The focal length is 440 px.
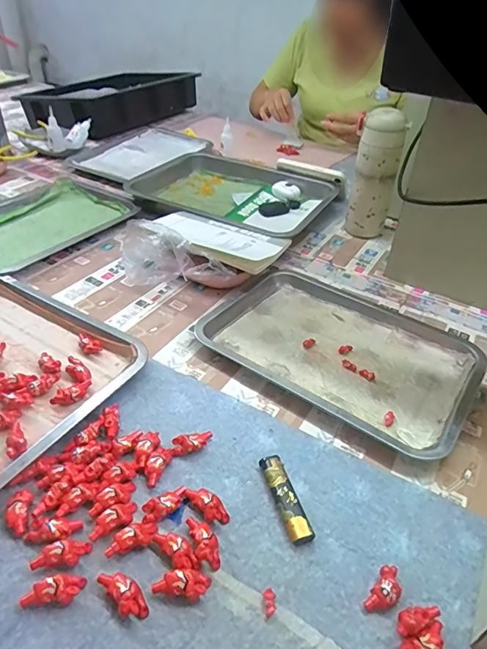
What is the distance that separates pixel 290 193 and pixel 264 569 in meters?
0.689

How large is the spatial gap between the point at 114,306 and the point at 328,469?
0.354 meters

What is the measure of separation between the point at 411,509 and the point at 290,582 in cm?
12.8

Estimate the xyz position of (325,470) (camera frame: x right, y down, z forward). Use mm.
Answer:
(77, 138, 418)

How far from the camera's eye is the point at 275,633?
312mm

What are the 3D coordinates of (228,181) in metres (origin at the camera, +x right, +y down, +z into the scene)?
(-0.032, -0.308, 0.950)

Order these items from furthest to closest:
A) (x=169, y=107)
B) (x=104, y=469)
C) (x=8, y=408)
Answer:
1. (x=169, y=107)
2. (x=8, y=408)
3. (x=104, y=469)

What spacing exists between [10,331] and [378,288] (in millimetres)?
511

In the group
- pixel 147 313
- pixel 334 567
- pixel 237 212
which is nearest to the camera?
pixel 334 567

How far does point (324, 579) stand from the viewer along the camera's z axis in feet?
1.125

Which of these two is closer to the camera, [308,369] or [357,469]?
[357,469]

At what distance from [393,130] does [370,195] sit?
0.339ft

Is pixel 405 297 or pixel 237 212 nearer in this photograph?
pixel 405 297

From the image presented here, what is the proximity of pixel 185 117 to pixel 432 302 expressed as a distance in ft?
3.204

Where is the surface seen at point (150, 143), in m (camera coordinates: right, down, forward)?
(-0.223, -0.436, 1.062)

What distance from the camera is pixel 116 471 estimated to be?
1.292ft

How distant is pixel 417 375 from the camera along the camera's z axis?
0.521 meters

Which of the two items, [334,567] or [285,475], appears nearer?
[334,567]

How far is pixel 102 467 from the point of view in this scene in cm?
39.4

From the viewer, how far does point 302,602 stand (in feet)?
1.079

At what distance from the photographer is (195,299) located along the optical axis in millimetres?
626

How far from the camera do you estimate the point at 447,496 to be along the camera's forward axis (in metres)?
0.403

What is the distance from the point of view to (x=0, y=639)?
0.989 feet
